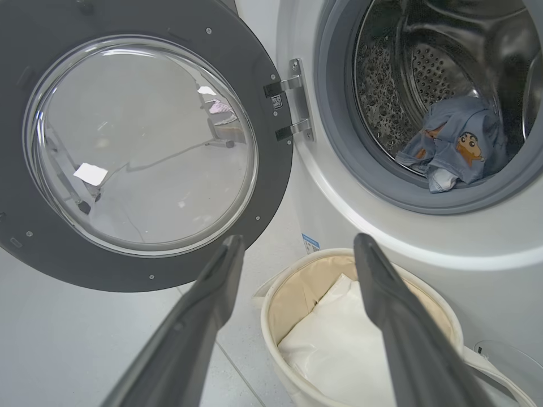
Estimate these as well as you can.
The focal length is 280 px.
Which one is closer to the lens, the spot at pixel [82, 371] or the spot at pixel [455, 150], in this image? spot at pixel [455, 150]
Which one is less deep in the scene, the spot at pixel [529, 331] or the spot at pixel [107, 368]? spot at pixel [529, 331]
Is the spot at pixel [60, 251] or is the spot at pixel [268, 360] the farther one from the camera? spot at pixel [268, 360]
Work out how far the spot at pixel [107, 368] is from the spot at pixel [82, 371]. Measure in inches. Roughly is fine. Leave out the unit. 3
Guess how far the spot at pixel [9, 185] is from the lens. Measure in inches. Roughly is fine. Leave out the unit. 14
